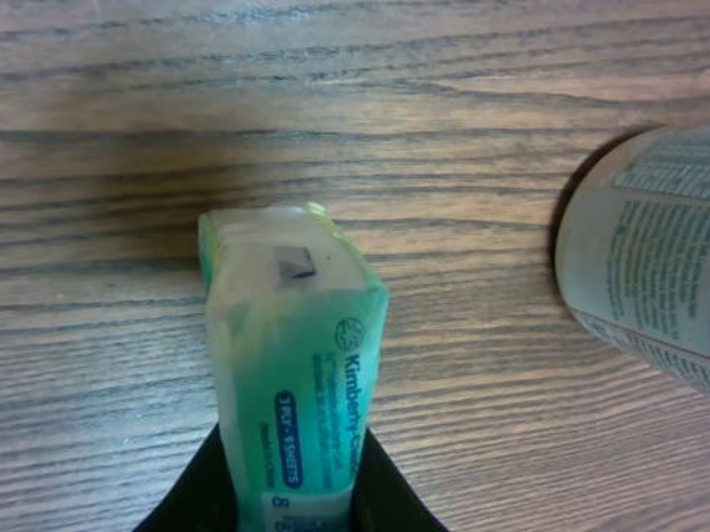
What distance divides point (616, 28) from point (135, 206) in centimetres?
13.6

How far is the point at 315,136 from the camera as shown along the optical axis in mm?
119

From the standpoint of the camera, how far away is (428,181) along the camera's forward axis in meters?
0.132

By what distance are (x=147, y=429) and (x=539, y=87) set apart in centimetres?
14.2

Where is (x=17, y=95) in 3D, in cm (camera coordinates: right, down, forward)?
(-7.3, -3.7, 9.6)

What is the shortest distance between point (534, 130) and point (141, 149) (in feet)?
0.343

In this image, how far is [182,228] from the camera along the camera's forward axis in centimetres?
11.5

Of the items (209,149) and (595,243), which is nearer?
(209,149)

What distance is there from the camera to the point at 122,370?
0.391 ft

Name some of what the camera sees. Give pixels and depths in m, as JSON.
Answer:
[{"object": "tissue packet", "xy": [289, 333], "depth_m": 0.055}]

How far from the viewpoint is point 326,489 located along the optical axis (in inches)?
2.50

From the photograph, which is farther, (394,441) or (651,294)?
(394,441)

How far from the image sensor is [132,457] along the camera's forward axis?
127mm

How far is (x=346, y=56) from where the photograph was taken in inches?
4.57

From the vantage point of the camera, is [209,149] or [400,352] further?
[400,352]

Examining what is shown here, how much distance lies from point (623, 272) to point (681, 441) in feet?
0.368

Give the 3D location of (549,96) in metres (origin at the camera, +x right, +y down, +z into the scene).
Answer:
(0.053, -0.047, 0.137)

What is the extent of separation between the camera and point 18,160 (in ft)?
0.324
